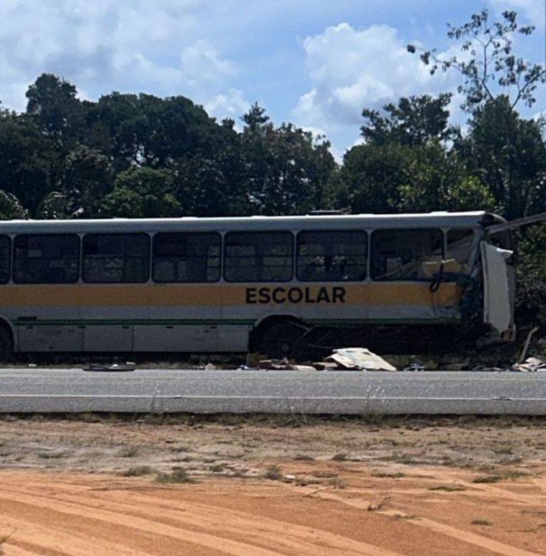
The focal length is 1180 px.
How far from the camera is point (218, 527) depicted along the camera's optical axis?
23.1ft

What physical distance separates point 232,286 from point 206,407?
9.64 m

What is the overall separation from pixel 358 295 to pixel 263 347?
6.57 feet

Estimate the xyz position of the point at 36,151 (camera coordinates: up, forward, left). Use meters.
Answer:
(6.61, 61.28, 12.35)

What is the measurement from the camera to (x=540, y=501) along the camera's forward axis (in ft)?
26.5

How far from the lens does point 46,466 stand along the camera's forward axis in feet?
30.9

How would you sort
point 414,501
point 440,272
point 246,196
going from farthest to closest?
point 246,196 → point 440,272 → point 414,501

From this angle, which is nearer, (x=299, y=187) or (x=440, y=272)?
(x=440, y=272)

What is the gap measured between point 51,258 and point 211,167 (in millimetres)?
43754

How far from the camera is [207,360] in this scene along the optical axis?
22.1m

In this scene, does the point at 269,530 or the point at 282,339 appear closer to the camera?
the point at 269,530

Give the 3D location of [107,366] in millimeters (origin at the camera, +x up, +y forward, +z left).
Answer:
(-1473, 19625, 2759)

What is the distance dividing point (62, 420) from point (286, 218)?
10450 millimetres

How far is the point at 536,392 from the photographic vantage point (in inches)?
490

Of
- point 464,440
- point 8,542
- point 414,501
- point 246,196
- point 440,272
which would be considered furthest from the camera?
point 246,196

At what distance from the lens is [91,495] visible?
26.4ft

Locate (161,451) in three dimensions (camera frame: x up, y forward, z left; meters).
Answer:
(-1.48, 9.98, 0.94)

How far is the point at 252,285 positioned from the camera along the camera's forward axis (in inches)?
842

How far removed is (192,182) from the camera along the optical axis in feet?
209

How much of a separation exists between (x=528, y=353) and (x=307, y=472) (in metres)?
15.6

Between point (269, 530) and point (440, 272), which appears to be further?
point (440, 272)

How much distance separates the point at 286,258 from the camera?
21.4 m

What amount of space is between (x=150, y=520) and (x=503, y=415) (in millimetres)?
5160
